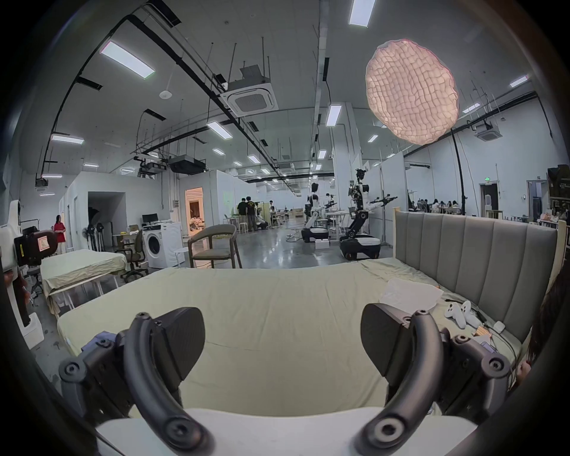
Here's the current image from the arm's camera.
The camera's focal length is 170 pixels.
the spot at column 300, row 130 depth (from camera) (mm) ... 7367
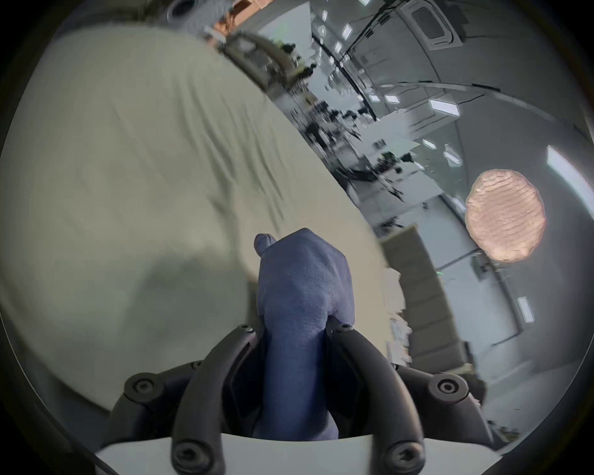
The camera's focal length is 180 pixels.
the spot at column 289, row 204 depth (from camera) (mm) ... 420
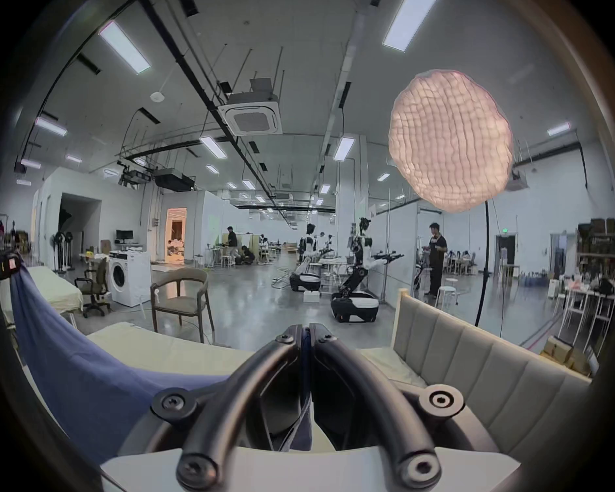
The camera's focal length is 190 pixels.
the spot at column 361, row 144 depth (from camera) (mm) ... 5971
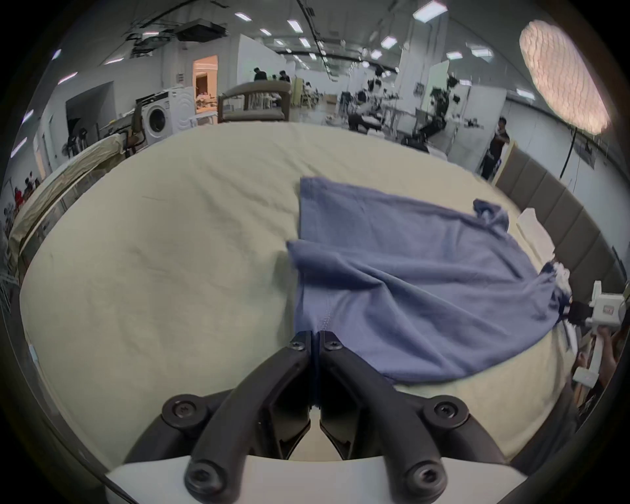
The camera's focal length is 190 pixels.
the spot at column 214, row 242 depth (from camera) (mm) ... 196
